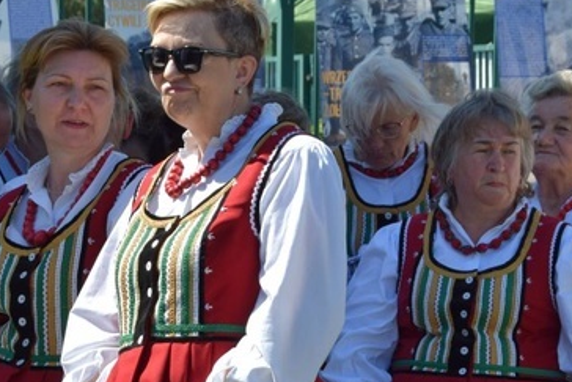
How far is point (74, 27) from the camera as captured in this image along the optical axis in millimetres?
3837

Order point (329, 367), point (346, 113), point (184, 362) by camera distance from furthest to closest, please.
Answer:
point (346, 113) > point (329, 367) > point (184, 362)

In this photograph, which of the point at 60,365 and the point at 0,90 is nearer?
the point at 60,365

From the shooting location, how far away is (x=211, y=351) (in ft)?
10.7

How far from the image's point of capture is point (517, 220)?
12.7 ft

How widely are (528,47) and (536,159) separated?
3.04 metres

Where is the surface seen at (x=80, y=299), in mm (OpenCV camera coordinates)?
(-447, 237, 3563)

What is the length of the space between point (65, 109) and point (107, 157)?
0.17 metres

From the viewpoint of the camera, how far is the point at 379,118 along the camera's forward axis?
15.9 feet

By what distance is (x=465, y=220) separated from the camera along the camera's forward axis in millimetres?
3934

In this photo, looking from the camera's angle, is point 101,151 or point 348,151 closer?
point 101,151

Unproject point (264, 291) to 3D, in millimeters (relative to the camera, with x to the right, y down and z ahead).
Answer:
(-42, 200, 3219)

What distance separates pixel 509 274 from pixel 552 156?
75 cm

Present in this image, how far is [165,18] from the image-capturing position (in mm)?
3463

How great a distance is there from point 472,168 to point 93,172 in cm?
90

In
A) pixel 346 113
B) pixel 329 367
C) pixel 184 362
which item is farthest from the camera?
pixel 346 113

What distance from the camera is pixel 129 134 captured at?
4579 millimetres

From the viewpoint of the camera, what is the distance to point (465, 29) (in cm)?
728

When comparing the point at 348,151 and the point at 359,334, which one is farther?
the point at 348,151

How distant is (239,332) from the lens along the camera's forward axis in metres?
3.27

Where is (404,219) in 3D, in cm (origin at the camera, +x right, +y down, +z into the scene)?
(33, 8, 453)

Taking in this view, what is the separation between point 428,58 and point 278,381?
423cm

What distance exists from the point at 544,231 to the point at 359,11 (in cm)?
340
